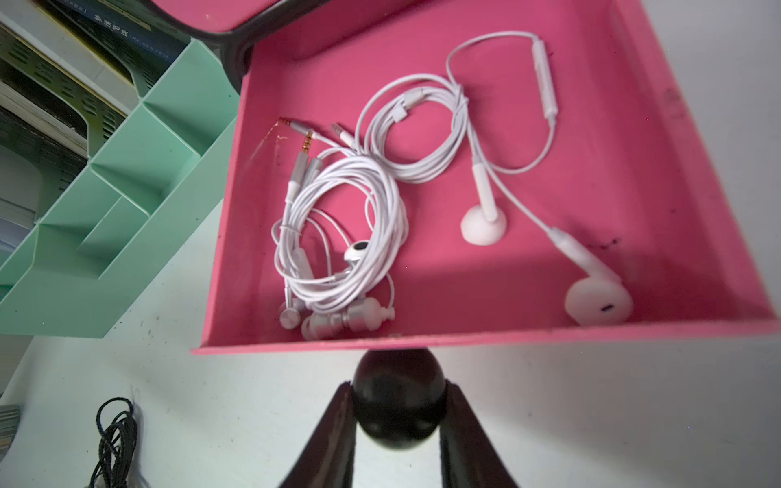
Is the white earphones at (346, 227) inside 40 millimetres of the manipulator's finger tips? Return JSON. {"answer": false}
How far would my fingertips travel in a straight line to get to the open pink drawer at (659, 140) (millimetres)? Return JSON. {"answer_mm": 109}
